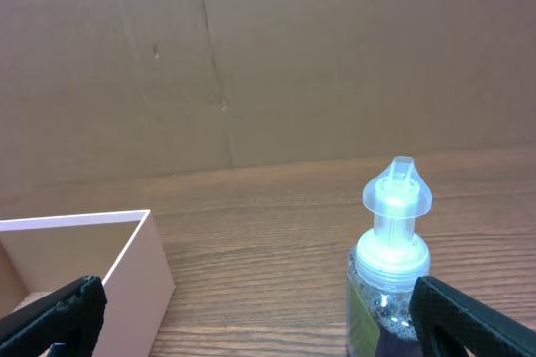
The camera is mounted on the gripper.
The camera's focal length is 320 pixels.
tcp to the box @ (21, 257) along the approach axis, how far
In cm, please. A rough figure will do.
22 centimeters

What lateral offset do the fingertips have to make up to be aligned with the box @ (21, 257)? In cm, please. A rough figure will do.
Left by 27 centimeters

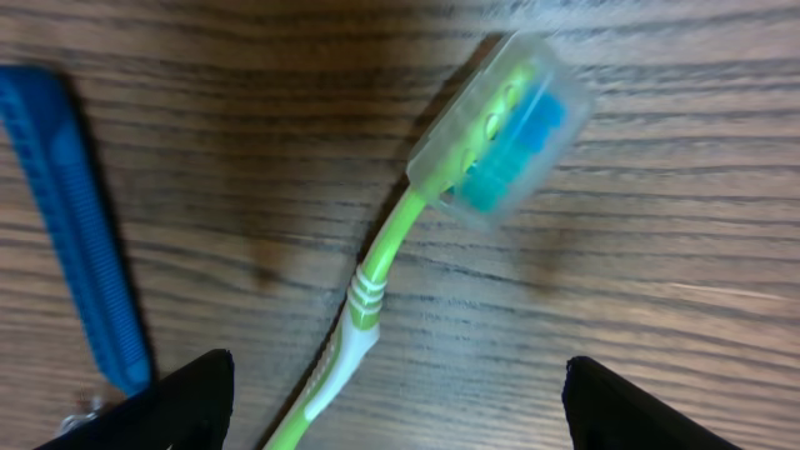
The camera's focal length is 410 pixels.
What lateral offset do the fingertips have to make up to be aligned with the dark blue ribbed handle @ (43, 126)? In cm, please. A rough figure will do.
Left by 7 centimeters

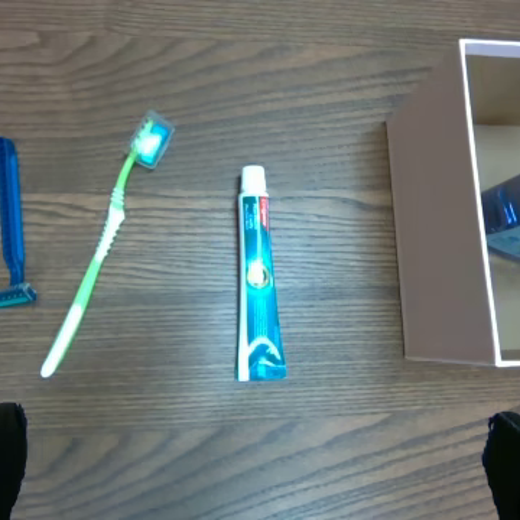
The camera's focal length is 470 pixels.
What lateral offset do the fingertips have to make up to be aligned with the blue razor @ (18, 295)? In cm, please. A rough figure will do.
Left by 15 centimeters

